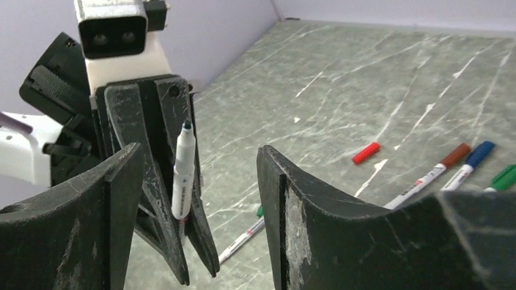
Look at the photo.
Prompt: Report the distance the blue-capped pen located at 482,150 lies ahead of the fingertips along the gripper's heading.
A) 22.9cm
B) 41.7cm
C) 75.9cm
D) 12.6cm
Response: D)

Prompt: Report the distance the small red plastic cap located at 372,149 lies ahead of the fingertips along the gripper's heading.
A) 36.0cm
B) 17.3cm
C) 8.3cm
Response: B)

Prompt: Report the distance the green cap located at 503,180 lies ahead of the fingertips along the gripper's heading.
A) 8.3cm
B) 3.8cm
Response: A)

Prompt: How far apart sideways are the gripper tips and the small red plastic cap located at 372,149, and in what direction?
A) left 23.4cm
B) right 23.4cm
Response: B)

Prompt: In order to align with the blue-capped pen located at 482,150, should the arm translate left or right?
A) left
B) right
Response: B)

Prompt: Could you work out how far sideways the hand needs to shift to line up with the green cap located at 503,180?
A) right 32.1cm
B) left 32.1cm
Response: A)

